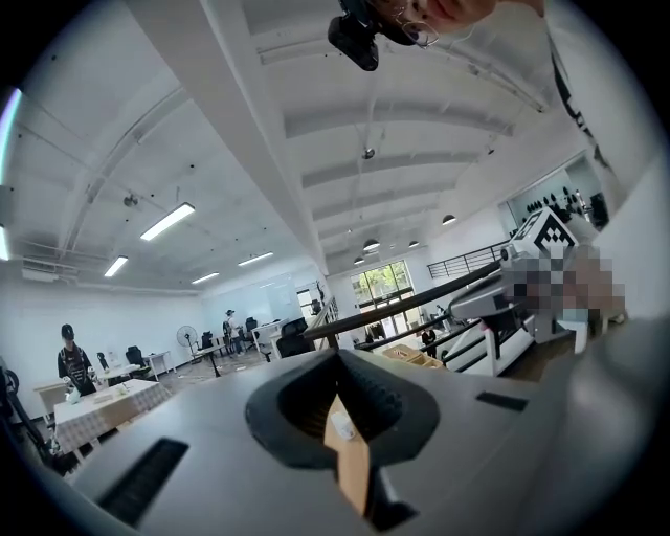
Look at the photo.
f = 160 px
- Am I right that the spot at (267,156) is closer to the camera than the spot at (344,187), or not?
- yep
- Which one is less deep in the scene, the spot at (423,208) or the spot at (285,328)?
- the spot at (285,328)
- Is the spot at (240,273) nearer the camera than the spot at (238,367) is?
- nope
